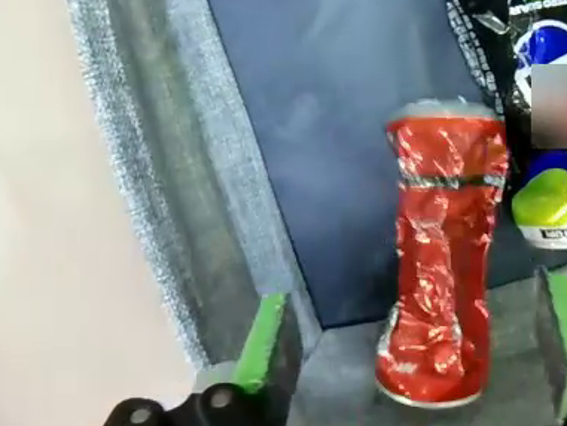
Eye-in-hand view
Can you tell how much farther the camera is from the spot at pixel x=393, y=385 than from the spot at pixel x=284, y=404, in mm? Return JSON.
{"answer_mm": 96}
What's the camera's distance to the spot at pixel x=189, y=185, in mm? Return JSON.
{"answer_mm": 237}
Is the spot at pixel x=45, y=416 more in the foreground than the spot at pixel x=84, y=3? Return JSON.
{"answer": false}
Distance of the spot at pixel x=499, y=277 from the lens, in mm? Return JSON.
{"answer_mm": 250}
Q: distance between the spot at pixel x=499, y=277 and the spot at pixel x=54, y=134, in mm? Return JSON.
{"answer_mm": 259}
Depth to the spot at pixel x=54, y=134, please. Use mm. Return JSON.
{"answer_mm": 299}
